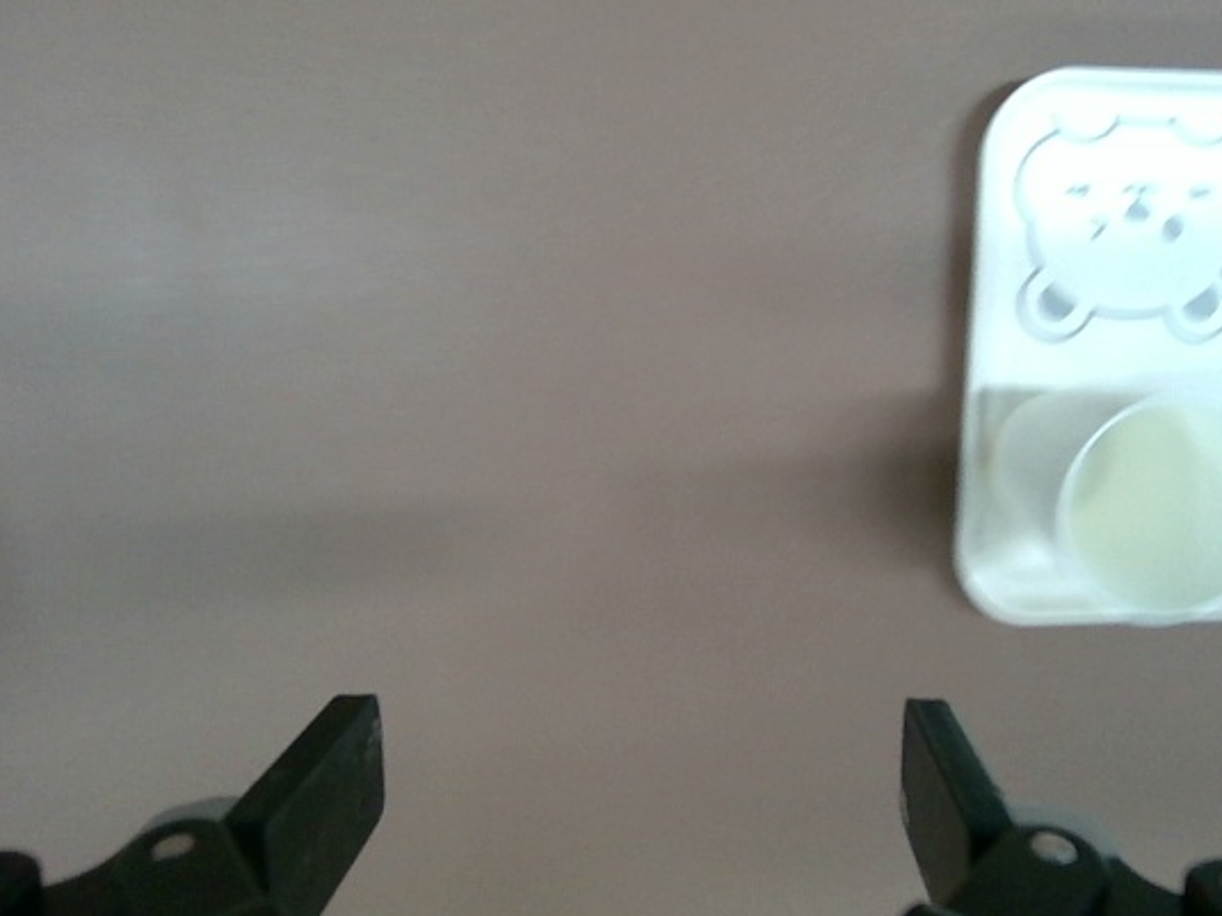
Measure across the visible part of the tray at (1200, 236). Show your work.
Physical span ≈ 20.6 cm
Edges: (1187, 71), (1187, 617)
Apparent span = 617 - 71 = 546 px
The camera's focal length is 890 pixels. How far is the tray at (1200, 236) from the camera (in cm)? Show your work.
Depth = focal length × physical span / apparent span = 890 × 20.6 / 546 = 33.6 cm
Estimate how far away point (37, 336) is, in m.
0.34
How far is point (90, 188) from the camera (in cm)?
32.8
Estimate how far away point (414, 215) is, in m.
0.34
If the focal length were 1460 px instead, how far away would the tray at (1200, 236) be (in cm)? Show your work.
Depth = focal length × physical span / apparent span = 1460 × 20.6 / 546 = 55.1 cm
